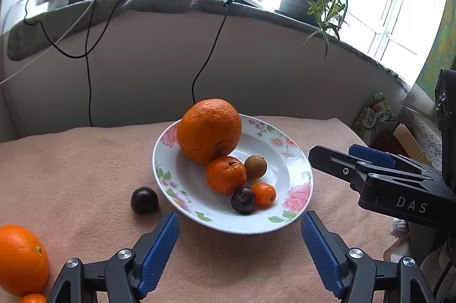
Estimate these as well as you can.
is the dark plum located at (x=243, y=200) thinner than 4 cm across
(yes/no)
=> yes
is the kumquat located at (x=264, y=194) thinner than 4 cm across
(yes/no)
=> yes
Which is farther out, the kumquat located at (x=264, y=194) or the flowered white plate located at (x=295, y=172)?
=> the flowered white plate
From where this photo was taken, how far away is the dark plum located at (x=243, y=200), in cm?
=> 18.5 cm
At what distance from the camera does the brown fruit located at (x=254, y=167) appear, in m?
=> 0.223 m
